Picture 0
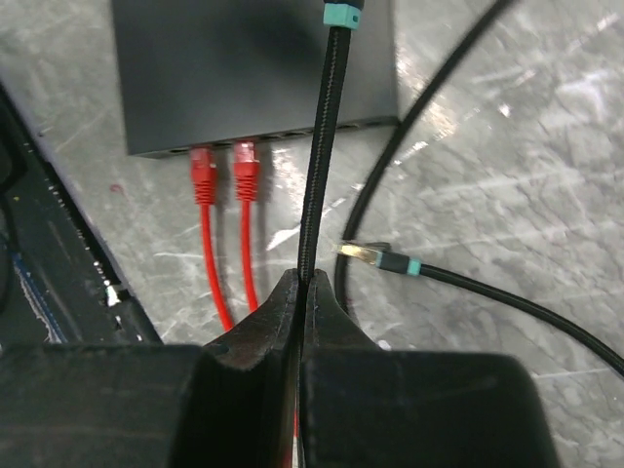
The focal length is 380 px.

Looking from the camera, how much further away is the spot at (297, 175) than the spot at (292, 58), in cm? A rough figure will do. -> Around 3 cm deeper.
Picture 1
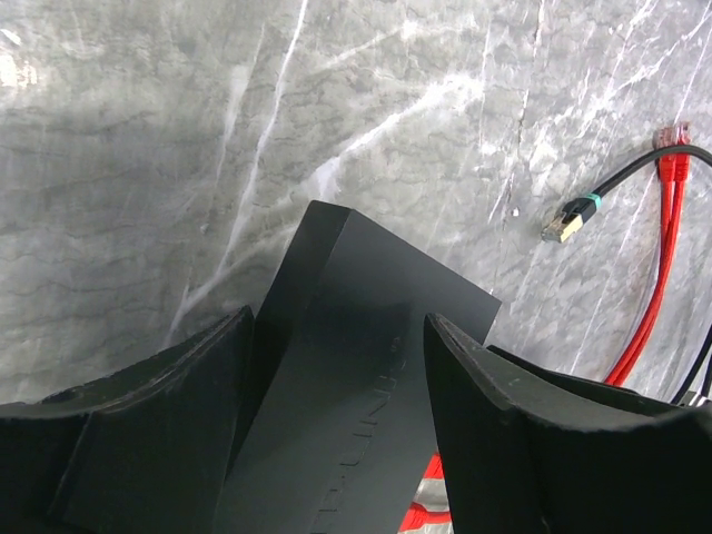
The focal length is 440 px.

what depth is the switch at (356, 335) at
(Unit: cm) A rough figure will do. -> I'd say 15 cm.
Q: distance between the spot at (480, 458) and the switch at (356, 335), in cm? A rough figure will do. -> 7 cm
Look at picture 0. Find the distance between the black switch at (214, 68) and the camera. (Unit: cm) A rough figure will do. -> I'd say 21 cm.
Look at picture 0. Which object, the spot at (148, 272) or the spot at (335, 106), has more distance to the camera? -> That's the spot at (148, 272).
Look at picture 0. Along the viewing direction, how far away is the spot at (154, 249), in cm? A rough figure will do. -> About 26 cm.
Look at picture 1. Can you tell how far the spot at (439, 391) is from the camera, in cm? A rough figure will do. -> Estimated at 12 cm.
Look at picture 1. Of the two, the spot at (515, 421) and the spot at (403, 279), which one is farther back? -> Farther: the spot at (403, 279)
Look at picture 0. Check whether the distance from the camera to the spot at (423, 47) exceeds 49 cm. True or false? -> False
